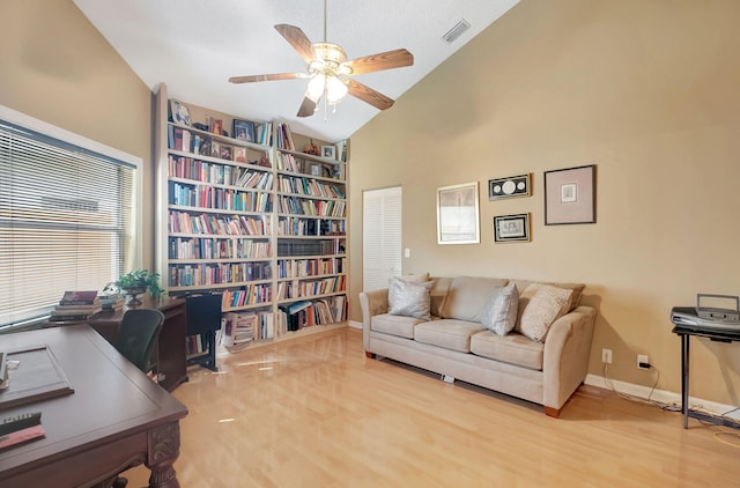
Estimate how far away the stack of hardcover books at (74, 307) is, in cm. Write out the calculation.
Opposite edges: (50, 313), (101, 310)
True size: about 33.7 cm
Apparent size = sqrt((101 - 50)^2 + (313 - 310)^2) = 51 px
Focal length: about 320 px
Distance from the camera = focal length * true size / apparent size = 320 * 33.7 / 51 = 211.5 cm
